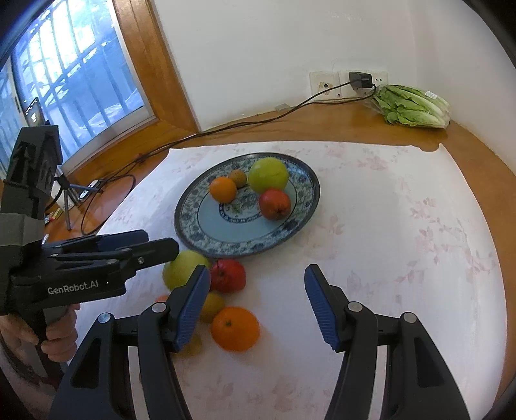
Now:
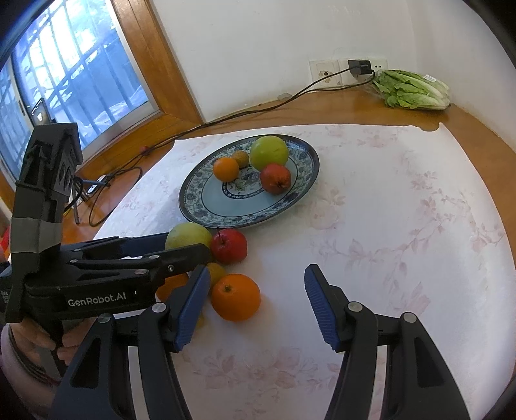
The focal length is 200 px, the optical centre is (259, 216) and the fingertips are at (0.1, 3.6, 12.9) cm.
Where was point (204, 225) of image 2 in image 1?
[202, 253]
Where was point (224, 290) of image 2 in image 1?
[224, 325]
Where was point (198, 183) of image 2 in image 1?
[194, 202]
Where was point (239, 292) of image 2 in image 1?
[238, 323]
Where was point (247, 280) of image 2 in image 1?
[245, 313]
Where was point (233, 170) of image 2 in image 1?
[230, 191]
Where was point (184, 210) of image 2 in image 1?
[180, 233]
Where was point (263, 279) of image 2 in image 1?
[262, 310]
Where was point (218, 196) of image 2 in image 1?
[215, 218]
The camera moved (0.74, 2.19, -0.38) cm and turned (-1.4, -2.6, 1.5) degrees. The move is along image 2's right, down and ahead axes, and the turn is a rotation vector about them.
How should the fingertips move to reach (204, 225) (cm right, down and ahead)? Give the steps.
Same point in image 1: (202, 253)
Lens distortion: small
With the camera's turn undone = (202, 253) rotated by (1.4, 2.6, -1.5) degrees = (213, 249)
Disparity in y = 249 − 225 = 24 px
Pixels from centre = 249 − 216 = 33 px
Depth = (focal length × move down − pixels from centre × move ahead) ÷ disparity = (200 × 2.19 − 33 × (-0.38)) ÷ 24 = (438 − (-12.54)) ÷ 24 = 450.54 ÷ 24 = 18.8 cm
Right of the camera ≈ -5.4 cm
Down from the camera ≈ 1.0 cm
Offset = (right, down, depth) − fingertips = (-5.4, 1.0, 18.8) − (0.1, 3.6, 12.9) = (-5.5, -2.6, 5.9) cm
Would the fingertips close on that exact spot? no
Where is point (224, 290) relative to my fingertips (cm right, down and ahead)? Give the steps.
Same point in image 1: (224, 325)
Lens distortion: too large to triangulate
Depth by eye ≈ 12.7 cm
Right of the camera ≈ -2.4 cm
Down from the camera ≈ 5.1 cm
Offset = (right, down, depth) − fingertips = (-2.4, 5.1, 12.7) − (0.1, 3.6, 12.9) = (-2.5, 1.5, -0.2) cm
Would the fingertips close on that exact spot? maybe
